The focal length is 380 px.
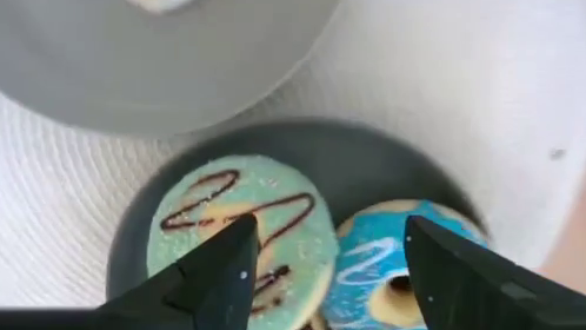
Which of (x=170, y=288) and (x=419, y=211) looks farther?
(x=419, y=211)

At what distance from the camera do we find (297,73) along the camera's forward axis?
17.4 cm

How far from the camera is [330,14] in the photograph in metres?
0.159

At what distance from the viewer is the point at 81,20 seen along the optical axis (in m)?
0.172

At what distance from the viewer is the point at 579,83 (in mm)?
168

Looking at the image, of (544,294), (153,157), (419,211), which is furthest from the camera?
(153,157)

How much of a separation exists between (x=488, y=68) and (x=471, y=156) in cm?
3.9

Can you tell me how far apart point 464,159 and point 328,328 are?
100mm

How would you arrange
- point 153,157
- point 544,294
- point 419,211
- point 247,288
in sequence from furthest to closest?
point 153,157 > point 419,211 > point 247,288 > point 544,294

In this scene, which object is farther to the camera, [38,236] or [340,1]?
[38,236]

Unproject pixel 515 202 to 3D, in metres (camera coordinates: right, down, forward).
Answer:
(0.107, 0.018, 0.184)

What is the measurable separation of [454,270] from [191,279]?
52 millimetres

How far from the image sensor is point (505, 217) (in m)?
0.187

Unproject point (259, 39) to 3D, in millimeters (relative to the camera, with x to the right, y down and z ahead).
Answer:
(-15, -54, 167)

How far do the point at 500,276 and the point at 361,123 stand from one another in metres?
0.112

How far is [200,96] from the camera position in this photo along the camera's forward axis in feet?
0.559

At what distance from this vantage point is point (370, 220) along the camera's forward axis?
0.510 ft

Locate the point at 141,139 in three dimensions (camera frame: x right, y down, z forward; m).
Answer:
(-0.067, -0.011, 0.170)

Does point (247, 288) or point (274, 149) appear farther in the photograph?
point (274, 149)

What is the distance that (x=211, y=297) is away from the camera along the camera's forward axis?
0.070 meters

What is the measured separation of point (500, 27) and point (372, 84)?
5.9cm

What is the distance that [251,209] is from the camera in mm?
130

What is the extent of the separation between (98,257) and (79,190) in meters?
0.036
